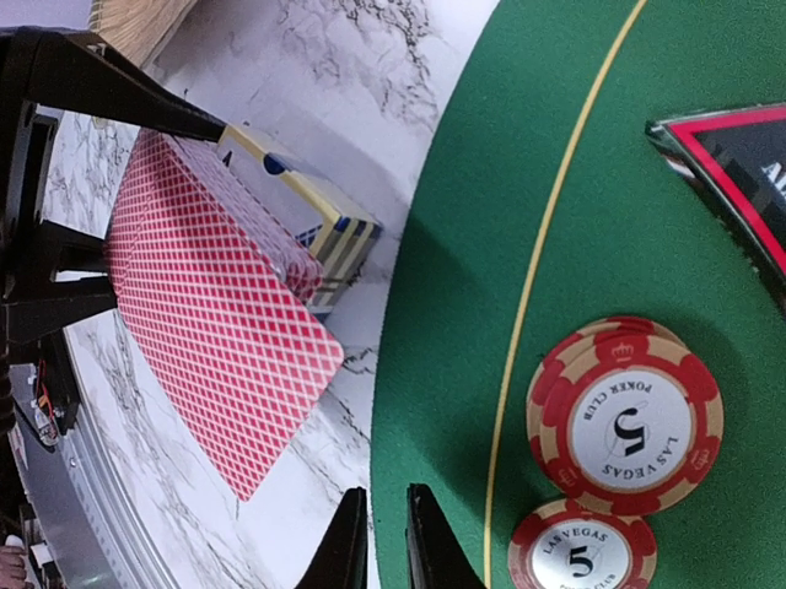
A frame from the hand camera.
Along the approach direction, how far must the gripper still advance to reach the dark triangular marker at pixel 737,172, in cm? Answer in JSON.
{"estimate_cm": 0.5}
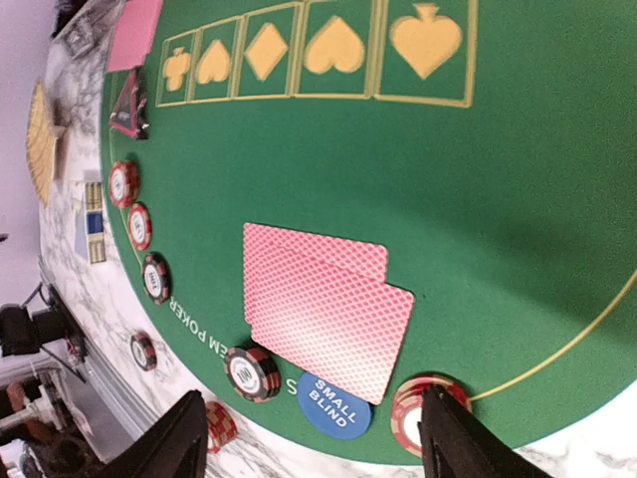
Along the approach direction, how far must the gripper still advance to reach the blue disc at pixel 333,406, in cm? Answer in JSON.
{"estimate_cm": 5.4}
